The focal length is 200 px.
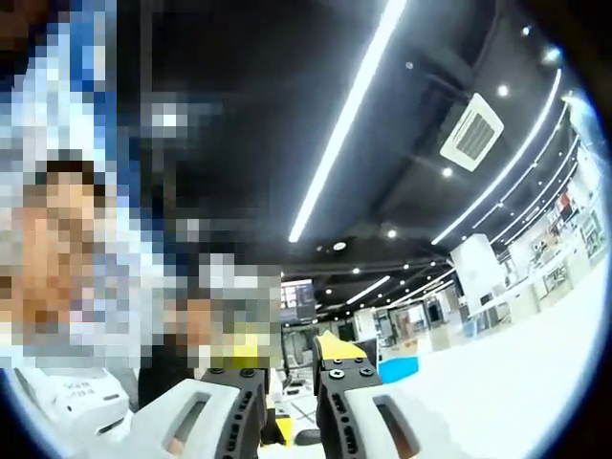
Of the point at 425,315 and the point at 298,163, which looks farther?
the point at 425,315

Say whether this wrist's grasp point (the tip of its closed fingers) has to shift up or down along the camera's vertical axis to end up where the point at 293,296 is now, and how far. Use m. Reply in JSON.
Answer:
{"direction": "down", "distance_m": 0.409}

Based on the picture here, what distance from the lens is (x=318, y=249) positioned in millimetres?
3592

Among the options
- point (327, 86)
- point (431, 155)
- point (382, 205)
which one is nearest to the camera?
point (327, 86)

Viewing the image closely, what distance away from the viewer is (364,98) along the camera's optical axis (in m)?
1.526

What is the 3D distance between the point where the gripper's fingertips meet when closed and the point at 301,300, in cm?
156.1

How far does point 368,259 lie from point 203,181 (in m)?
3.464

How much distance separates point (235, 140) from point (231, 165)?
334mm

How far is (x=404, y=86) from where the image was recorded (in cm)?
134.6

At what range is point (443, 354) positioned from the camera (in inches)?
32.18

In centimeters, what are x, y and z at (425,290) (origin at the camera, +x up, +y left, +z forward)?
(-140.6, -370.0, 478.4)

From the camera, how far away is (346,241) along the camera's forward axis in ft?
11.445

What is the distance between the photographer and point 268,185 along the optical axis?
7.842 feet

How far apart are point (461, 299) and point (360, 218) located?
154.44 inches

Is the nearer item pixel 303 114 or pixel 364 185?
pixel 303 114

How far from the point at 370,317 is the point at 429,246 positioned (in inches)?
93.82

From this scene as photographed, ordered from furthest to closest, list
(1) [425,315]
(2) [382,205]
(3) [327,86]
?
1. (1) [425,315]
2. (2) [382,205]
3. (3) [327,86]

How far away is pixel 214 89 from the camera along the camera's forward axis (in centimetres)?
137.0

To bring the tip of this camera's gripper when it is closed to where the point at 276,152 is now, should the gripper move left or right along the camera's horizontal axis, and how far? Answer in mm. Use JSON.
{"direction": "left", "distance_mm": 213}

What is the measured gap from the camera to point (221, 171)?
2145 mm

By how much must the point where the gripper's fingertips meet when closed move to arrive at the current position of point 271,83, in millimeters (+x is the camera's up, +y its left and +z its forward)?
(1476, 230, 1280)

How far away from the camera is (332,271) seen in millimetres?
4041

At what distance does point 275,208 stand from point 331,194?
77.5 centimetres

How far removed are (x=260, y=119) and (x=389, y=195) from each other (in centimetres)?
204.6

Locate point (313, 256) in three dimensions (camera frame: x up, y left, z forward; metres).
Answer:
(-0.296, -0.333, 3.765)

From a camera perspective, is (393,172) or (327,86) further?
(393,172)

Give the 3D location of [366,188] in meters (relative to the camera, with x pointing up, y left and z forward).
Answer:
(0.706, -0.966, 2.551)
